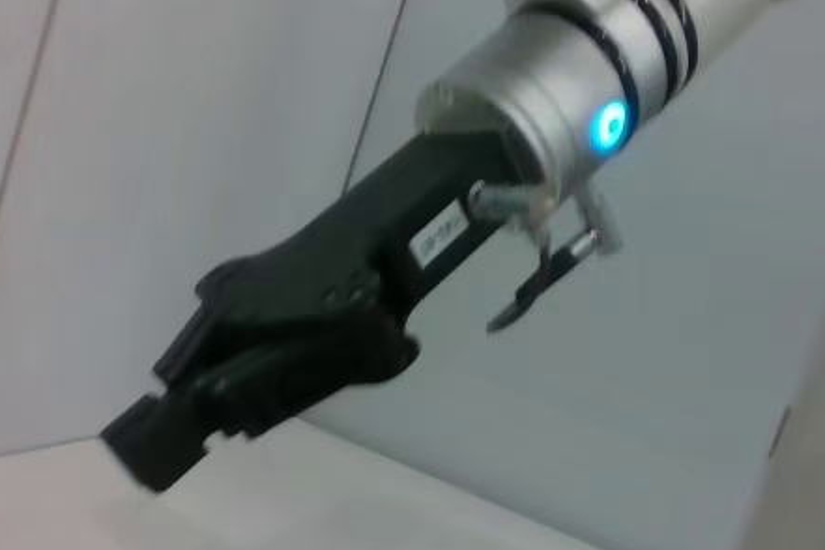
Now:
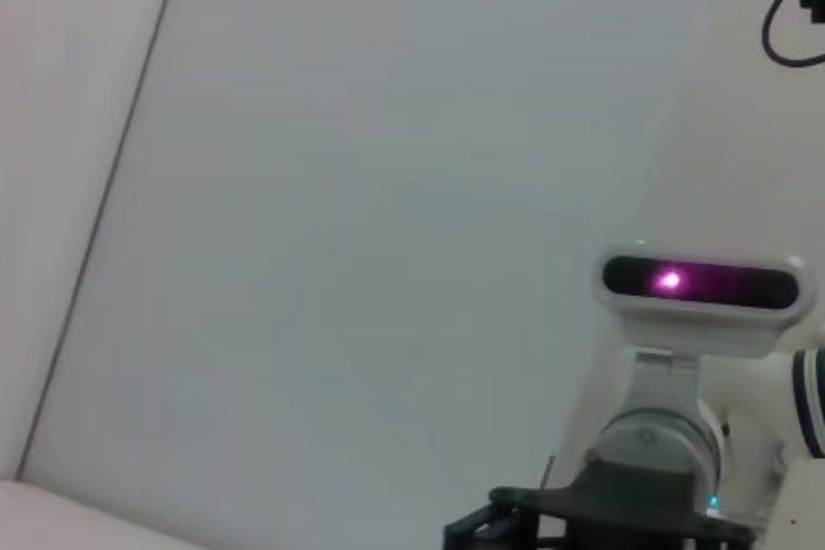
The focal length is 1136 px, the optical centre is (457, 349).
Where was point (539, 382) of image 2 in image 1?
[778, 333]
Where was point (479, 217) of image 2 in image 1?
[721, 165]
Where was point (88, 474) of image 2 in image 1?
[337, 406]
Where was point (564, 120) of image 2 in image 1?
[815, 65]
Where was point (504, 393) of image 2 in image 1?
[740, 343]
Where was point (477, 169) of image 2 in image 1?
[722, 116]
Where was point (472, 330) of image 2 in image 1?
[709, 279]
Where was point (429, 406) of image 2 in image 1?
[662, 354]
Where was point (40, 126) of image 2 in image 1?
[306, 77]
